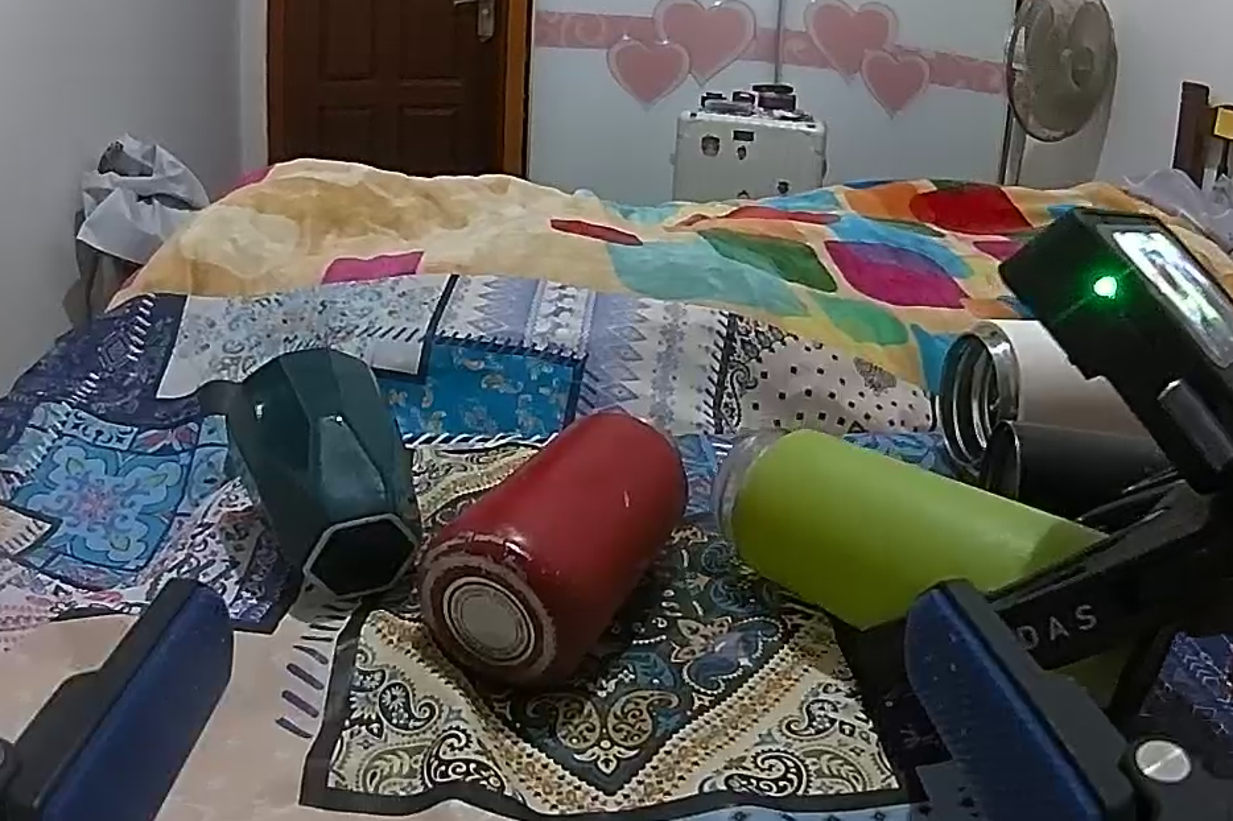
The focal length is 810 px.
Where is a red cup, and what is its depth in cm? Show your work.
Pixel: (557, 548)
Edge pixels: (479, 496), (629, 597)
Size in the image = sqrt((629 - 479)**2 + (597 - 496)**2) = 181 px
Physical size ~ 5.8 cm
Distance = focal length * physical size / size in the image = 810 * 5.8 / 181 = 26.0 cm
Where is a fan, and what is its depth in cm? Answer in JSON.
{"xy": [1059, 60], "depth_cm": 158.7}
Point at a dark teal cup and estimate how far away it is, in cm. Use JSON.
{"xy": [333, 482], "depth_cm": 28.0}
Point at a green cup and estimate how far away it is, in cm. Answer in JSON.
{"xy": [874, 522], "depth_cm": 26.0}
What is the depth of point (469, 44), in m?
2.628
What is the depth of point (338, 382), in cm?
32.2
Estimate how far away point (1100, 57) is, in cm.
159.5
